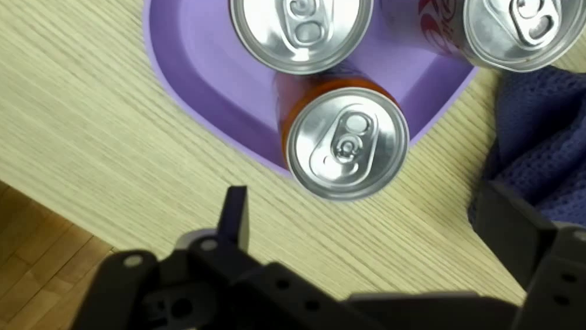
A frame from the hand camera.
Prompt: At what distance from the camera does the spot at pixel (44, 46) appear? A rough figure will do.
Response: 258mm.

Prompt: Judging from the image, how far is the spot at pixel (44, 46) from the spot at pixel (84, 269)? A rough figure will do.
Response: 1067mm.

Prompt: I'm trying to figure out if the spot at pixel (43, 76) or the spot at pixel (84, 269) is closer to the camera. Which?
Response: The spot at pixel (43, 76).

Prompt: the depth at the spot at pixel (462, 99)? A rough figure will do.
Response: 292mm.

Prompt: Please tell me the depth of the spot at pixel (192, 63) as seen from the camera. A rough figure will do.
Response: 266mm.

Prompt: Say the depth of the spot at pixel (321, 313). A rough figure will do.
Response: 85mm.

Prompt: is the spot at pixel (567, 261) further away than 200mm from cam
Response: No.

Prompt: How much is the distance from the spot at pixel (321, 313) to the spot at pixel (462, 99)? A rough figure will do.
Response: 245mm.

